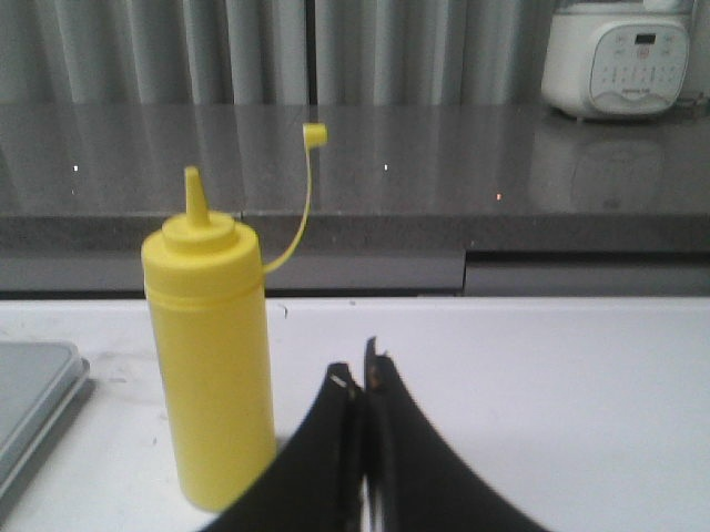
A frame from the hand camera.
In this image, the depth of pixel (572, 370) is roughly 0.46 m.
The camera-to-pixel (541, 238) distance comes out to 0.55 m.
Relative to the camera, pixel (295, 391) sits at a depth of 0.44 m.
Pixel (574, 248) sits 0.55 m from the camera.
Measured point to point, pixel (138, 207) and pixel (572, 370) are 0.43 m apart.
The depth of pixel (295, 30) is 1.04 m.
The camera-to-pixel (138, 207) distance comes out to 0.55 m.
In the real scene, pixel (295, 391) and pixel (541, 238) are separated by 0.29 m, point to point.
